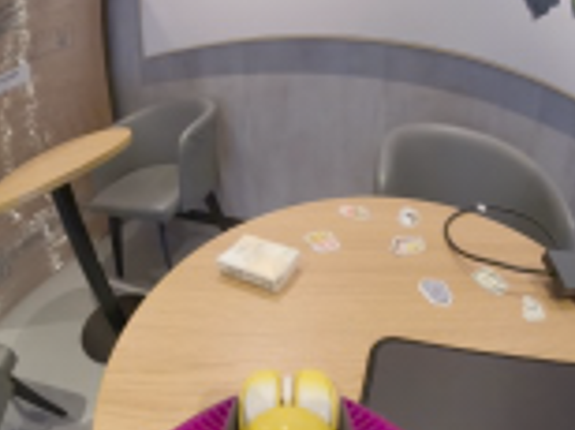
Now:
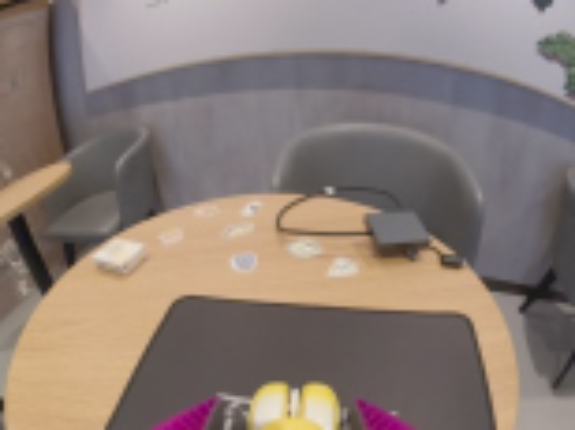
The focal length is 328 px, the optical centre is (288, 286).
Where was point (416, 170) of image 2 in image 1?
[506, 183]
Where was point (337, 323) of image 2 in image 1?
[552, 380]
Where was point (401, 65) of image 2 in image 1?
[493, 73]
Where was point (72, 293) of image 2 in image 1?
[188, 310]
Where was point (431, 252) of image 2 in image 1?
out of view
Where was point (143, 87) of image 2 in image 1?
[211, 58]
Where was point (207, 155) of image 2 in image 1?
[278, 137]
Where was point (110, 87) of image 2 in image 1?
[171, 55]
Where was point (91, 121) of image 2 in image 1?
[147, 89]
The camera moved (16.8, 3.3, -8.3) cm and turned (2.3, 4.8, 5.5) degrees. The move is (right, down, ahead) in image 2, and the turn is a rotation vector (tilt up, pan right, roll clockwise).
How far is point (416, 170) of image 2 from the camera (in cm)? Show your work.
Match in image 1: (506, 183)
Lens distortion: too large to triangulate
Estimated depth: about 99.4 cm
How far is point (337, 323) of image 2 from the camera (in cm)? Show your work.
Match in image 1: (552, 380)
Lens distortion: too large to triangulate
Estimated depth: about 29.6 cm
